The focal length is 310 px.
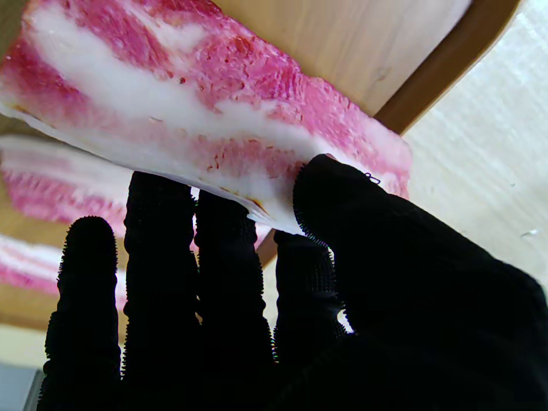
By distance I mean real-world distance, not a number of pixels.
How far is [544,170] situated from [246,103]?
211 mm

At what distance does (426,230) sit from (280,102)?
0.210 ft

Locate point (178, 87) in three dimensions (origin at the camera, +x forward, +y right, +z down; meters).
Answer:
(0.091, -0.028, -0.035)

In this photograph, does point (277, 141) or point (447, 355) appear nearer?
point (447, 355)

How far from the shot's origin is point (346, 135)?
5.06 inches

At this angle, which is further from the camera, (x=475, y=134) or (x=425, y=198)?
(x=425, y=198)

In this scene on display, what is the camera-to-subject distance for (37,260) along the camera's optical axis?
21.1cm

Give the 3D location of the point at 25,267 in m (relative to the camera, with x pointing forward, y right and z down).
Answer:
(0.214, -0.183, 0.046)

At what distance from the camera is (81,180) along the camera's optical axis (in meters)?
0.17

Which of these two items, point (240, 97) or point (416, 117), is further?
point (416, 117)

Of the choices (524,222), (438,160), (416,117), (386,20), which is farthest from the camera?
(524,222)

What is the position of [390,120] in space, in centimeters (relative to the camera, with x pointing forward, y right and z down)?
(16.7, 5.9, -4.4)

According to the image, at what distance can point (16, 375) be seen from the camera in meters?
0.37

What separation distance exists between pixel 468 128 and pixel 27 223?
11.06 inches

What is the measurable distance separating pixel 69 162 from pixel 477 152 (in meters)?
0.24

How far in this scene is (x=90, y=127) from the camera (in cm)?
8.2

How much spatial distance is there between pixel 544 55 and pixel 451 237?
5.97 inches

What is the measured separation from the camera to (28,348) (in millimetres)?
341

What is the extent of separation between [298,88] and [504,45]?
10.7 centimetres

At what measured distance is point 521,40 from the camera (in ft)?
0.49

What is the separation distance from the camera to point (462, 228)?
25.1cm

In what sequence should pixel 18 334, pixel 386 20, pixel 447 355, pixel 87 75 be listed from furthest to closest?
pixel 18 334 → pixel 386 20 → pixel 87 75 → pixel 447 355

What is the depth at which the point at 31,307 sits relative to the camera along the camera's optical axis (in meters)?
0.27
